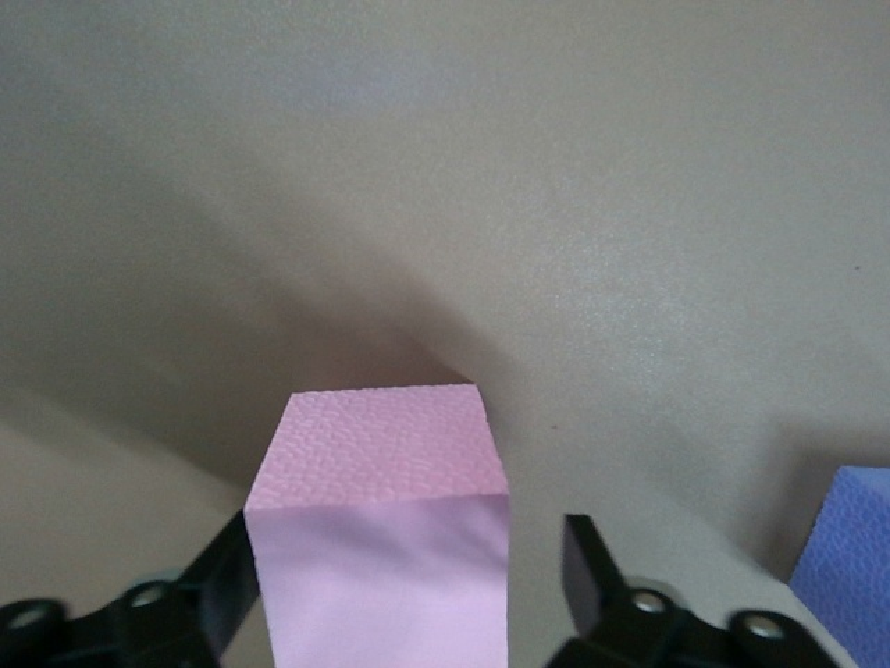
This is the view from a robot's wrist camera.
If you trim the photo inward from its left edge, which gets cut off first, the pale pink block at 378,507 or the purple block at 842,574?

The pale pink block.

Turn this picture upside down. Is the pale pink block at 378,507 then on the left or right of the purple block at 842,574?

Right.

